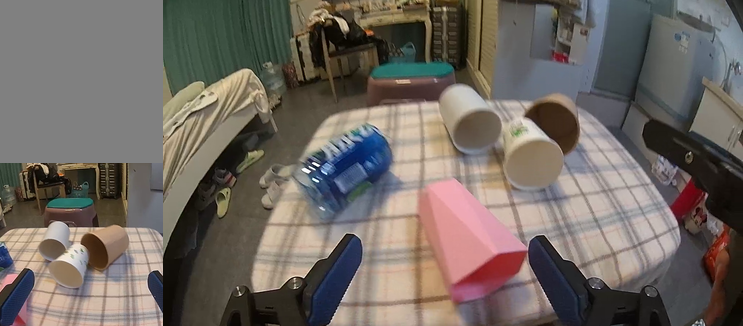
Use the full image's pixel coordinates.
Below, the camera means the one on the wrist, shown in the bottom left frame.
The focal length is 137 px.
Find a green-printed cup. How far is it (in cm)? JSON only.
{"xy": [69, 268], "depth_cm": 23.8}
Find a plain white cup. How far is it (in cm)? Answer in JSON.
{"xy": [55, 243], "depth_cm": 31.2}
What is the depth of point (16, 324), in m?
0.169
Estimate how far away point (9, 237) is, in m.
0.454
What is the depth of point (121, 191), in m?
2.395
